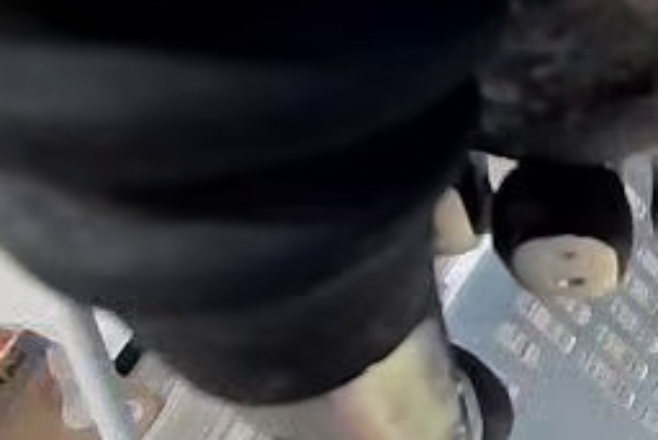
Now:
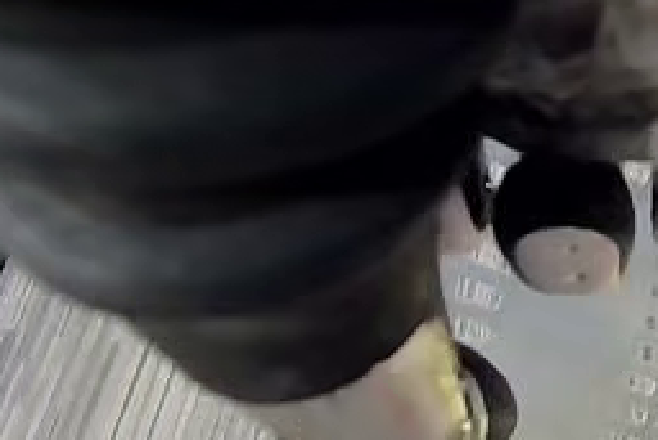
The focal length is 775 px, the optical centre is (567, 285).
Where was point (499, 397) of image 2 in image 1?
on the gripper
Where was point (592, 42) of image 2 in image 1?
on the gripper
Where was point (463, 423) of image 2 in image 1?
on the gripper
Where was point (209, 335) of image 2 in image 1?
on the gripper
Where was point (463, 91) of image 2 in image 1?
on the gripper
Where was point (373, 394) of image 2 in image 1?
on the gripper
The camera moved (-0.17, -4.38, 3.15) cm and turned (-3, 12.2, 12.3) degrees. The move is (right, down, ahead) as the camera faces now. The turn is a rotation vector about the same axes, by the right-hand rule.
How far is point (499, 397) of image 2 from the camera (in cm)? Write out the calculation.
Same point in image 1: it moves with the camera, so can't triangulate
Depth ≈ 12.9 cm
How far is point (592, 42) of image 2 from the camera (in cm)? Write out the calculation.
Same point in image 1: it moves with the camera, so can't triangulate
Depth ≈ 6.8 cm
